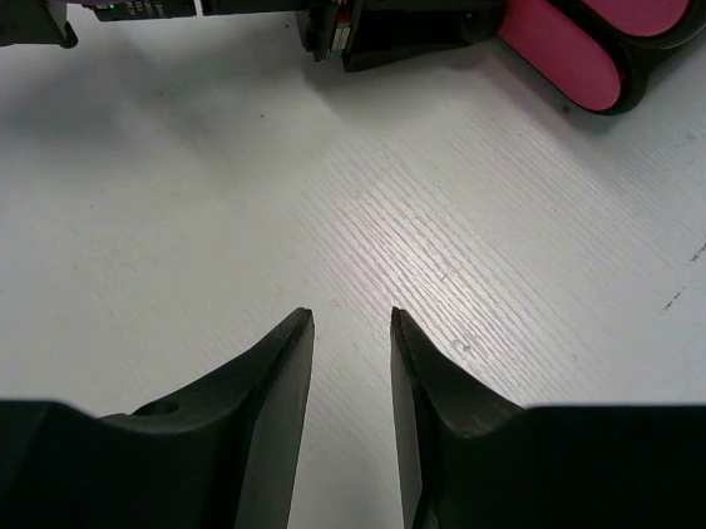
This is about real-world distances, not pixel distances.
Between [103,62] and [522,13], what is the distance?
26.9 cm

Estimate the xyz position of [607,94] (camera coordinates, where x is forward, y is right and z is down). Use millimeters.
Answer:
(255, 136, -91)

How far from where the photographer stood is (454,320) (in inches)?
10.57

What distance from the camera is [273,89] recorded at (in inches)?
12.38

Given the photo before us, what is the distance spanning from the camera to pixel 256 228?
0.962ft

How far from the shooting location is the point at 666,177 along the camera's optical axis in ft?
0.903

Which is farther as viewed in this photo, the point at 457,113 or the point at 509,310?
the point at 457,113

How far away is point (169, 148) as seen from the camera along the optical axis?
1.024 feet

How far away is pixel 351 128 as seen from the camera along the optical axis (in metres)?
0.303

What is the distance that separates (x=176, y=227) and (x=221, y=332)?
0.233ft

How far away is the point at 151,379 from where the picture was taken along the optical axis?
0.278m

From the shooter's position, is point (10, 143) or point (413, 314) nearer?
point (413, 314)

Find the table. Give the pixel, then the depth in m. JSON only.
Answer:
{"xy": [159, 209], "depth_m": 0.302}

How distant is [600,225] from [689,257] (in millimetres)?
51

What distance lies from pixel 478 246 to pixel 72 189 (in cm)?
25.2

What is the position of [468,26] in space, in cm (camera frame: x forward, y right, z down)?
(28.0, 6.7, -13.7)

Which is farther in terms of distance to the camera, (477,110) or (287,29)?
(287,29)

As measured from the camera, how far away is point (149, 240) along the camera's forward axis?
0.979ft
